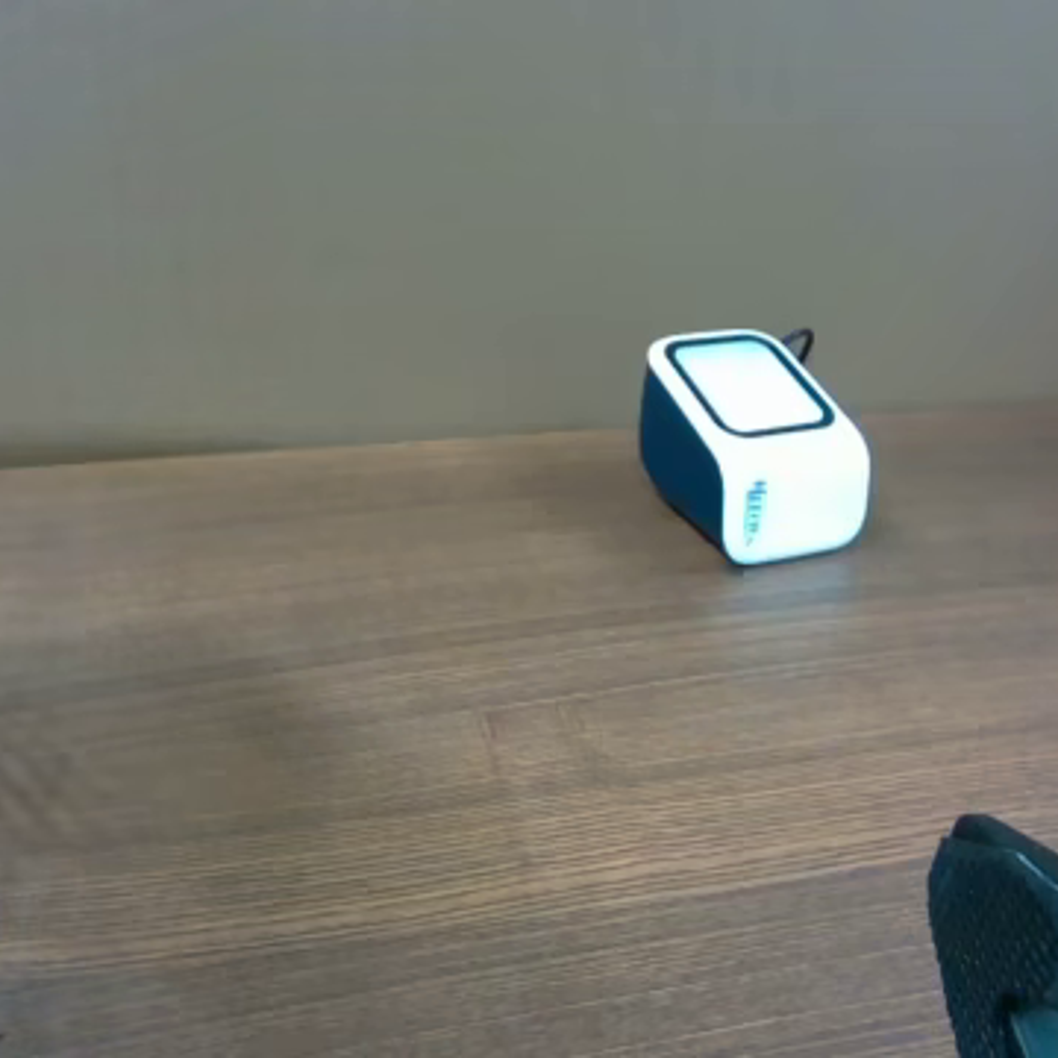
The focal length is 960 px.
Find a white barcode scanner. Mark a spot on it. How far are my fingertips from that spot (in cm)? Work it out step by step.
Where the fingertips would meet: at (455, 870), depth ≈ 9.5 cm
White barcode scanner: at (750, 445), depth ≈ 47.5 cm
Forward = object depth - fingertip depth = 47.5 - 9.5 = 38.0 cm
Right of the fingertips ≈ 14.3 cm
Down from the fingertips ≈ -7.7 cm
Straight-line distance = √(forward² + right² + down²) = √(38.0² + 14.3² + (-7.7)²) = 41.3 cm
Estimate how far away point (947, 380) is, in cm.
69.2
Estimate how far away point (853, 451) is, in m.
0.488
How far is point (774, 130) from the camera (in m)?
0.576
